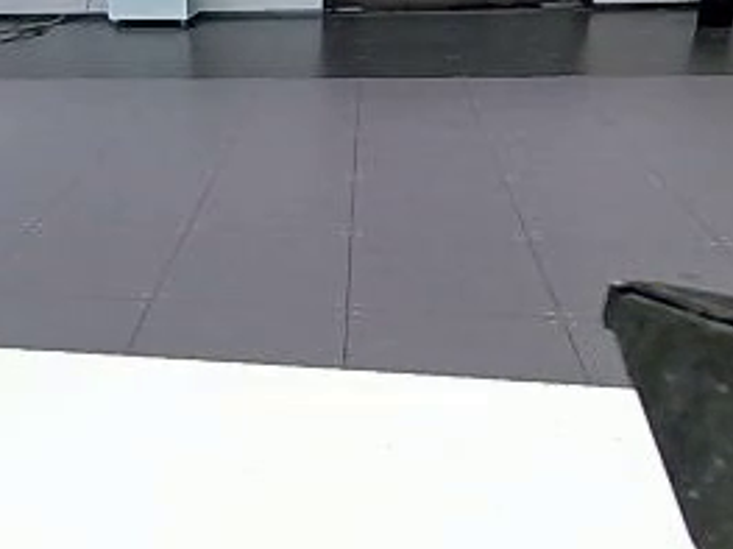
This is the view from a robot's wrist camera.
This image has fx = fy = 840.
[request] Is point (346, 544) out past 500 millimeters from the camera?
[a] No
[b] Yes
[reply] a
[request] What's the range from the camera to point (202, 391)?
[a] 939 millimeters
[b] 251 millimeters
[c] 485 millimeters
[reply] c
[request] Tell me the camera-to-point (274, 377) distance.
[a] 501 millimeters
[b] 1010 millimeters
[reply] a
